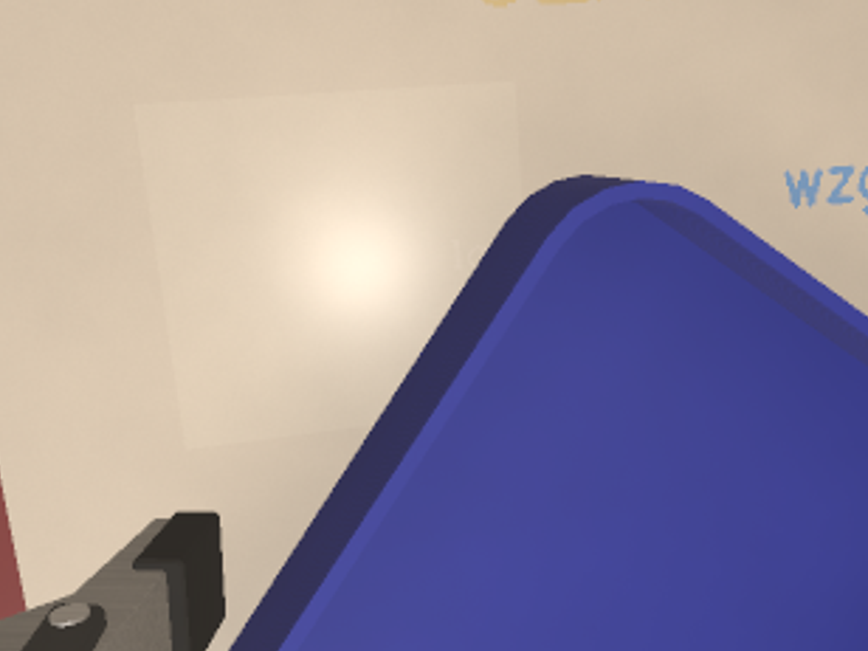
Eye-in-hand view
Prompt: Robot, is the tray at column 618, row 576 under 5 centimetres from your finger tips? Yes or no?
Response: No

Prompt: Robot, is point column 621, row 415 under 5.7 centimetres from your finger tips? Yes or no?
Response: No

